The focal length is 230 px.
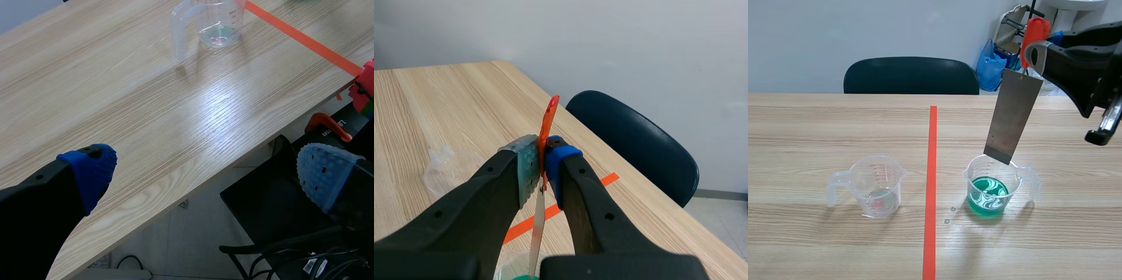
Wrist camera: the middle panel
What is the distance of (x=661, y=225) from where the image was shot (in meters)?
0.46

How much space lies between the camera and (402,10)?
2.528 feet

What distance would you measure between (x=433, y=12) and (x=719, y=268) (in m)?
1.06

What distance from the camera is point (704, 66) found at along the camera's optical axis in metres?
0.93

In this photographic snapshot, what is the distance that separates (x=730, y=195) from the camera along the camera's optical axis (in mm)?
1440

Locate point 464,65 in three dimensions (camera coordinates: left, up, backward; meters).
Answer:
(0.355, 0.263, -0.808)

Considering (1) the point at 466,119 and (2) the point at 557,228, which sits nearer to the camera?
(2) the point at 557,228

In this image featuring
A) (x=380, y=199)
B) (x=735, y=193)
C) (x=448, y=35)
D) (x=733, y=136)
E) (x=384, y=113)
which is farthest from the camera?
(x=735, y=193)

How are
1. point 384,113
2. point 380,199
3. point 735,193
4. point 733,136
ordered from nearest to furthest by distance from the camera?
point 380,199 → point 384,113 → point 733,136 → point 735,193

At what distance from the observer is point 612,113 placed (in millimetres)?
665

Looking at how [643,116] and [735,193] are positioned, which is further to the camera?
[735,193]

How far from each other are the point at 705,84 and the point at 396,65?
1.28 m

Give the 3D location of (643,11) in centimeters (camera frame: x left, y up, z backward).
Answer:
(-27.8, 45.1, -79.8)

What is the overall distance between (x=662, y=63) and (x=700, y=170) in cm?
74.1

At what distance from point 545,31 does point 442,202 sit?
2.863 feet

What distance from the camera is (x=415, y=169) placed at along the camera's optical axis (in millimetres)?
445

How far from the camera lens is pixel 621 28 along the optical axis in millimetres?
834

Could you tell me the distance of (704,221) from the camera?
51.55 inches

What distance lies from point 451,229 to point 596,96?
662mm

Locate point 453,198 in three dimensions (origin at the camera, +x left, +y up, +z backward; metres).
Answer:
(0.034, -0.018, -0.070)

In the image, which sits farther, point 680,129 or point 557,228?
point 680,129

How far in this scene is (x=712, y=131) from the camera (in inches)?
45.06

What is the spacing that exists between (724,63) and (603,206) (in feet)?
3.66
